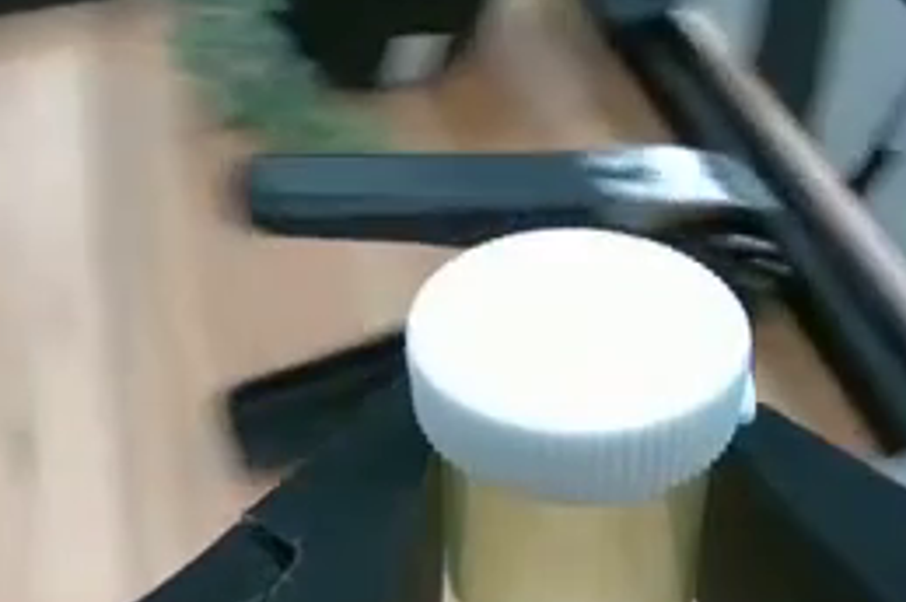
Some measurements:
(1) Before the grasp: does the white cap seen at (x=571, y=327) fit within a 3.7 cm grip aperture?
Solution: yes
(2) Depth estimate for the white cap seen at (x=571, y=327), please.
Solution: 8.4 cm
